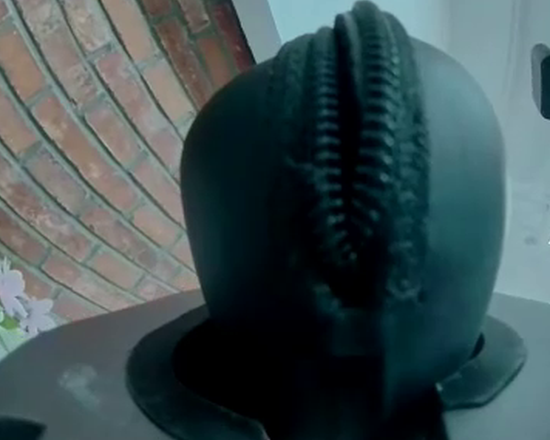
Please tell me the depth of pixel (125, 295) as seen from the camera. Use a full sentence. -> The estimated depth of pixel (125, 295) from the camera is 47.1 centimeters.
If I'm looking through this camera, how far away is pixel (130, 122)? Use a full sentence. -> In camera coordinates, pixel (130, 122) has a depth of 35.3 centimeters.
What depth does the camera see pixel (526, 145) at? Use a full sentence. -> Pixel (526, 145) is at a depth of 127.9 centimeters.
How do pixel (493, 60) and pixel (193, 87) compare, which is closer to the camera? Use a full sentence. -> Pixel (493, 60) and pixel (193, 87) differ in depth, and the closer of them is pixel (193, 87).
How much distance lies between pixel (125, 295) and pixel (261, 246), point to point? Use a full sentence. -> Between pixel (125, 295) and pixel (261, 246), the distance is 52.5 centimeters.
